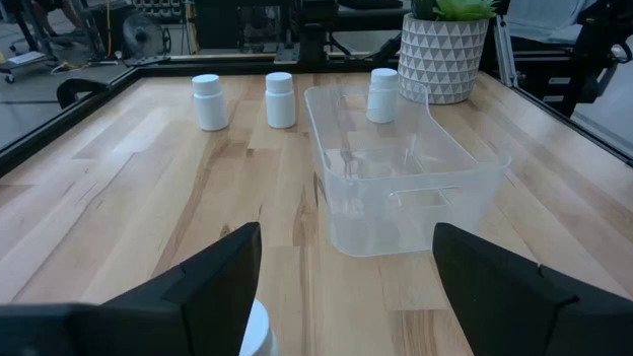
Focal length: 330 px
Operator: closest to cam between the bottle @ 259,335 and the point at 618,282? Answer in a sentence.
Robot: The bottle @ 259,335 and the point at 618,282 differ in depth, and the closer of them is the bottle @ 259,335.
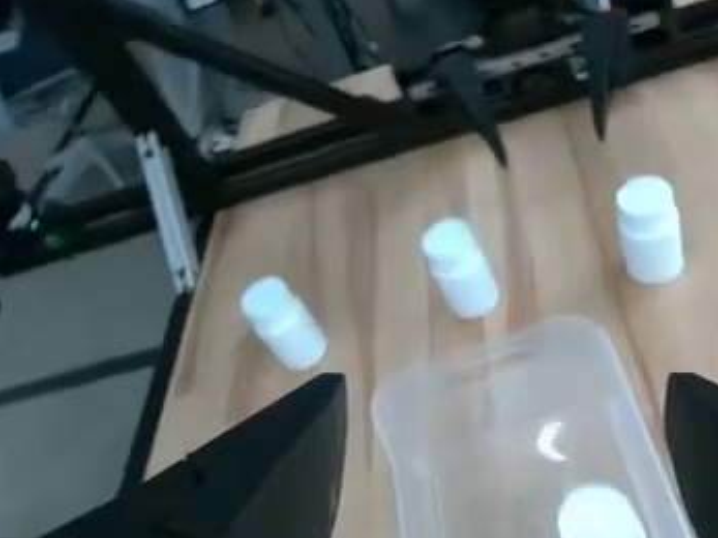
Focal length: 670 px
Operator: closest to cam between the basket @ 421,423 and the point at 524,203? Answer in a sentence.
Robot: The basket @ 421,423 and the point at 524,203 differ in depth, and the closer of them is the basket @ 421,423.
